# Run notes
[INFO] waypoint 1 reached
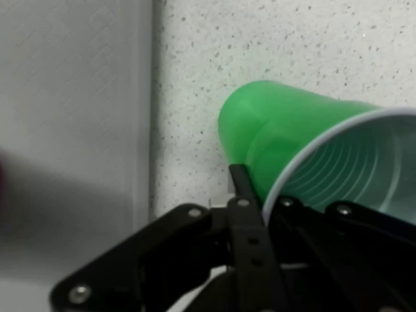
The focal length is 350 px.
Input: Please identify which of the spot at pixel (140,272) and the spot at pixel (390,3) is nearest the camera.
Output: The spot at pixel (140,272).
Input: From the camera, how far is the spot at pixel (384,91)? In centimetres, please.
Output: 25.6cm.
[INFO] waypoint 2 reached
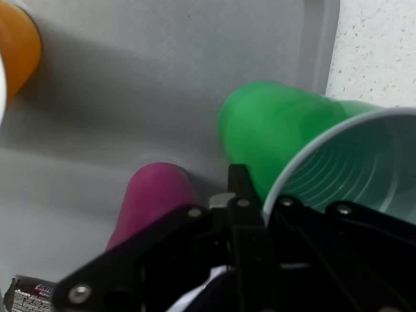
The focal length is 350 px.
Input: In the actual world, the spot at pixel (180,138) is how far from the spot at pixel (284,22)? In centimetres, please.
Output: 12.2cm.
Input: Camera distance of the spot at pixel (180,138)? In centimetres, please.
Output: 29.2cm.
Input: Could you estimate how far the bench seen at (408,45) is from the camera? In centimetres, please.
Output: 29.5cm.
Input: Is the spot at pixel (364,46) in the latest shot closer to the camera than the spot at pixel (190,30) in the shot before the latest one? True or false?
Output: False.
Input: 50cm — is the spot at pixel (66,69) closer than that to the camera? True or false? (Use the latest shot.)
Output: True.
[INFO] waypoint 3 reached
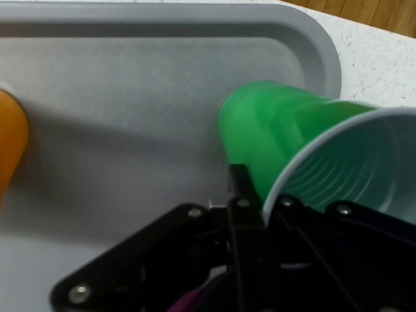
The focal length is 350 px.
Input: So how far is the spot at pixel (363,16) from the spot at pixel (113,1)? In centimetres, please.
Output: 110.8cm.
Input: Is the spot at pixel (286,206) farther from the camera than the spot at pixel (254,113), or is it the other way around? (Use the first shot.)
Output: The spot at pixel (254,113).
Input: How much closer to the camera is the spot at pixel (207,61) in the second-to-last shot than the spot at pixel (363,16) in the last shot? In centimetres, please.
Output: 85.0cm.
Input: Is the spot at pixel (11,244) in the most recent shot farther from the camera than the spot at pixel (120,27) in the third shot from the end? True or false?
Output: True.
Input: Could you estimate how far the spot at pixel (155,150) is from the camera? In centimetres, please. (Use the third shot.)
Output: 25.3cm.
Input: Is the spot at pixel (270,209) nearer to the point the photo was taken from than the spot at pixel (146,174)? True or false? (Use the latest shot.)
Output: True.
